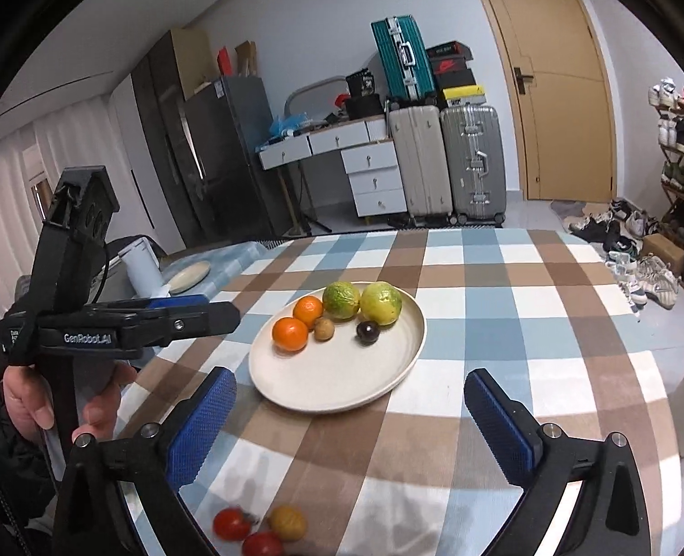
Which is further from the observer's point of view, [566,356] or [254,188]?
[254,188]

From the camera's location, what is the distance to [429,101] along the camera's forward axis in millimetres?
1338

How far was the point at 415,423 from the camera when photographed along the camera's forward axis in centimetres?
19.8

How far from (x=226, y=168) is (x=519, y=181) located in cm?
223.6

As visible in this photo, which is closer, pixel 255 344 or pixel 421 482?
pixel 421 482

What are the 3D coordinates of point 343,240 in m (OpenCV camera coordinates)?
(0.003, -0.079, 0.579)

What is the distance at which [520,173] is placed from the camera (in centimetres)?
166.9

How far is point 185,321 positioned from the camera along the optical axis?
123 mm

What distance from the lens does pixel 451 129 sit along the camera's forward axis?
132.1 centimetres

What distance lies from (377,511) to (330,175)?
88.01 inches

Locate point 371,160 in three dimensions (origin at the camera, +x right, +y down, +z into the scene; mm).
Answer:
(175, -726, 1598)

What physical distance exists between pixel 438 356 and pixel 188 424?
23.6cm

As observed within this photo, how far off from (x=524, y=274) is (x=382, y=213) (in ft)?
4.99

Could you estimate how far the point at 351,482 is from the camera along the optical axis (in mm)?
165

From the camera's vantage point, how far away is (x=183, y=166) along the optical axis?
211.5cm

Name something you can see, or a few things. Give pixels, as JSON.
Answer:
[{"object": "loose tomatoes", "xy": [256, 532]}]

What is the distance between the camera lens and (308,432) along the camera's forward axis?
8.43 inches

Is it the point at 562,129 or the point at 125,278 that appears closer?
the point at 125,278
